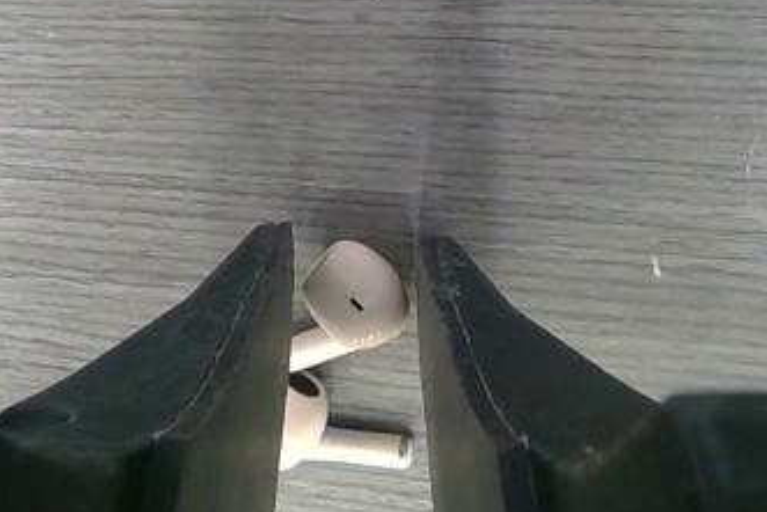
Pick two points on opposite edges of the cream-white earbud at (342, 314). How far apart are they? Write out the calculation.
Physical size ≈ 1.7 cm
Edges: (323, 253), (354, 350)
Size in the image = √((354 - 323)² + (350 - 253)²) = 102 px
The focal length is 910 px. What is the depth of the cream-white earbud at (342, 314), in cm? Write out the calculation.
Distance = focal length · physical size / size in the image = 910 · 1.7 / 102 = 15.2 cm
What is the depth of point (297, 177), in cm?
15.0
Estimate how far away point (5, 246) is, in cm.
17.1
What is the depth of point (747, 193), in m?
0.133
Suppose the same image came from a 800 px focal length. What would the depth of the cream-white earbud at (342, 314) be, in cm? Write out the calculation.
Distance = focal length · physical size / size in the image = 800 · 1.7 / 102 = 13.3 cm
